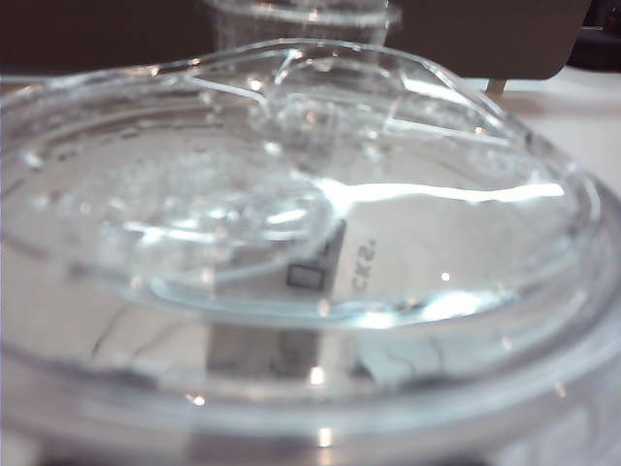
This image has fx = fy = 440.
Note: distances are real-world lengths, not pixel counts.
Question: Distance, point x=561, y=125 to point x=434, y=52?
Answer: Approx. 187 mm.

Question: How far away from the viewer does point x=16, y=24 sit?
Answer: Approx. 445 mm.

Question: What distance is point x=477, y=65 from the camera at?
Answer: Approx. 608 mm.

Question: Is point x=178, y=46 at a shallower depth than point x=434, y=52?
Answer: Yes.

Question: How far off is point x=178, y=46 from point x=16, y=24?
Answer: Approx. 158 mm.

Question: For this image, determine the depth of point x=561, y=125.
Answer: Approx. 564 mm.

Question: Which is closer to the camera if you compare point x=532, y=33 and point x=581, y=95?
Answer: Point x=532, y=33.

